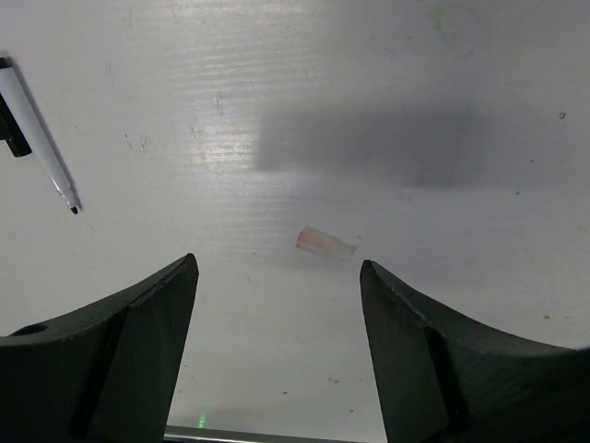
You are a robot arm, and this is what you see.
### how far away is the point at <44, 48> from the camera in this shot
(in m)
0.175

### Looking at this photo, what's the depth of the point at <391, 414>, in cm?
10.3

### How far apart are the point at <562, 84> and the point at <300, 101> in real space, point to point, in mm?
115

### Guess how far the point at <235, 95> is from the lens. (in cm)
17.5

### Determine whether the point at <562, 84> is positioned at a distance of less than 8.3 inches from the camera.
Yes.

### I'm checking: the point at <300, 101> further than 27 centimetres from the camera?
No.

